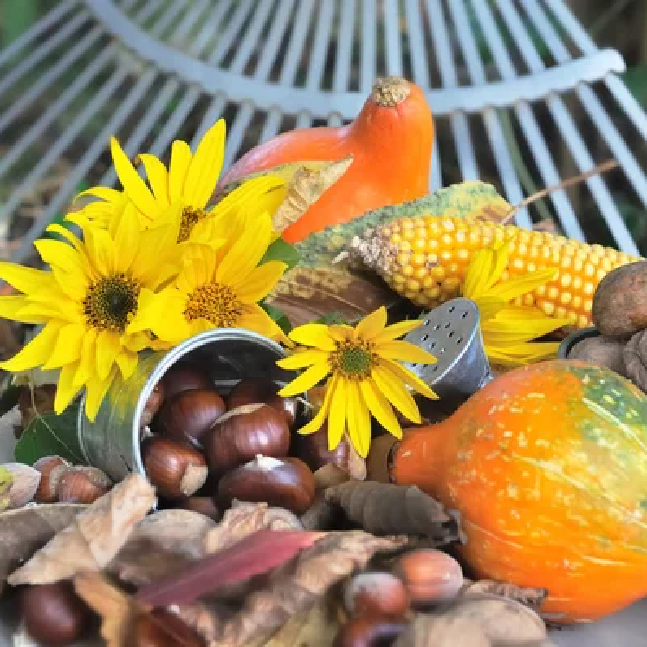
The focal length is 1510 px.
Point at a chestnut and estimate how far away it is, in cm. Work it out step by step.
Pixel: (270, 485)
Endpoints: (218, 485), (314, 485)
Size in the image = 314 − 218 = 96 px
True size ≈ 3.2 cm
Depth = focal length × true size ÷ size in the image = 1510 × 3.2 ÷ 96 = 50.3 cm
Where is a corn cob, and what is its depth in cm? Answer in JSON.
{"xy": [455, 243], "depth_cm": 62.4}
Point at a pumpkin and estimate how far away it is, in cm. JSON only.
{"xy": [566, 488], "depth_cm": 46.3}
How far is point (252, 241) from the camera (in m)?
0.528
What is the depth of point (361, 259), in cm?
63.0
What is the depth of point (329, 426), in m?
0.527
